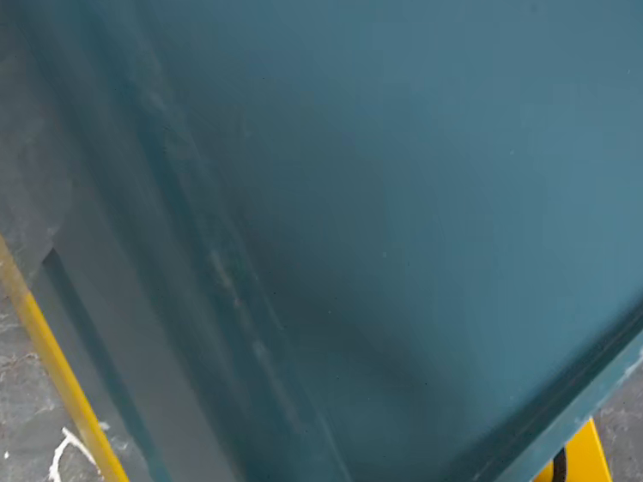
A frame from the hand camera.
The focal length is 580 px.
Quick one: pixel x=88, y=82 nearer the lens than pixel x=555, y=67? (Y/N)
Y
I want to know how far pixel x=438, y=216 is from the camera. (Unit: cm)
Around 11.6 cm.
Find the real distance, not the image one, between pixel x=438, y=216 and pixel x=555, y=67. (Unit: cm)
They're about 5.6 cm apart.
